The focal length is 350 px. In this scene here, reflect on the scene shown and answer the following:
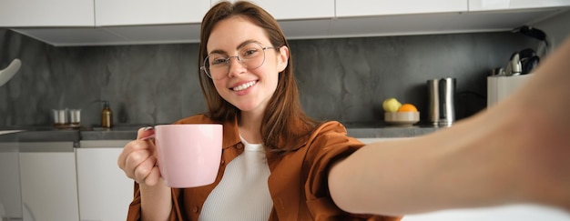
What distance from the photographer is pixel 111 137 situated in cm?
164

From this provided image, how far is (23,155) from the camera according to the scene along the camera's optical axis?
5.39 feet

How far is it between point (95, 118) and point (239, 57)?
6.01 ft

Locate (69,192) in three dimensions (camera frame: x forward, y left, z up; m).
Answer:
(1.65, 1.03, -0.39)

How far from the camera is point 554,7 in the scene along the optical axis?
5.19 feet

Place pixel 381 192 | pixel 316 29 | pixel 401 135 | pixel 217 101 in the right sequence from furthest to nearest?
pixel 316 29
pixel 401 135
pixel 217 101
pixel 381 192

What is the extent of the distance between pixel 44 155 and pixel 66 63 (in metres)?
0.77

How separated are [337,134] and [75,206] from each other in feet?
5.10

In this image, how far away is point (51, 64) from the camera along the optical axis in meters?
2.13

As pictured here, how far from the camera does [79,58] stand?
2.18 m

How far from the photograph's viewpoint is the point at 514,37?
6.45ft

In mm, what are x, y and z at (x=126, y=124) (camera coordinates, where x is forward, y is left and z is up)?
(2156, 991, -85)

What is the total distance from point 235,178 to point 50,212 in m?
1.44

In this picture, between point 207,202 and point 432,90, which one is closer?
point 207,202

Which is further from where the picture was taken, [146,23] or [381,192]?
[146,23]

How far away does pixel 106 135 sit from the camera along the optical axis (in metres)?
1.64

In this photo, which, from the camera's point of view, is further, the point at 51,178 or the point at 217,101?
the point at 51,178

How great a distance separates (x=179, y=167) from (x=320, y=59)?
1686 millimetres

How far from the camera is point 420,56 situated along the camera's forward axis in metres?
2.04

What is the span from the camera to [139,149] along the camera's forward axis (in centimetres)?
53

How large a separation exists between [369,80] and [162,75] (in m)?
1.27

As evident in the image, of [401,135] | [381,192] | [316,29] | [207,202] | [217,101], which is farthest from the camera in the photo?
[316,29]

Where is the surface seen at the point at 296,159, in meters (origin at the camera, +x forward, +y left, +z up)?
(0.68, -0.02, -0.10)
